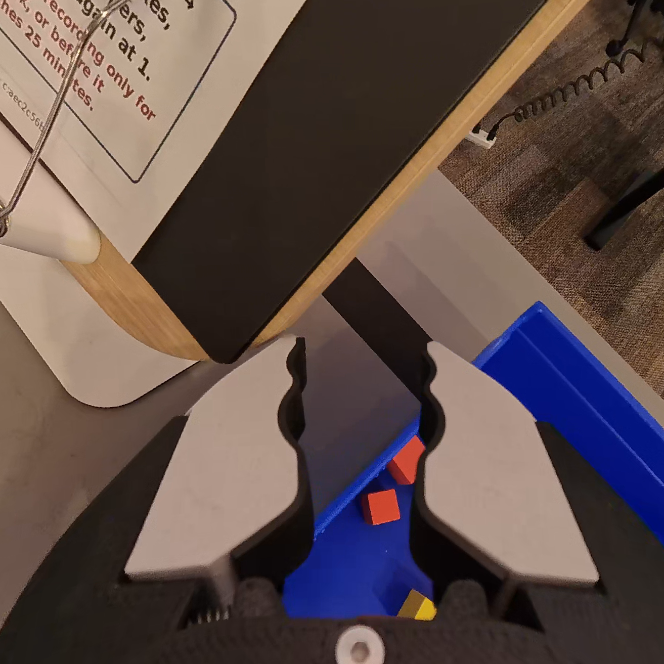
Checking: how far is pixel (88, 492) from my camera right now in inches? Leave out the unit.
10.0
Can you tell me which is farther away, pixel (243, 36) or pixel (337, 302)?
pixel (337, 302)
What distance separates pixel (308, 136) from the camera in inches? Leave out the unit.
4.2
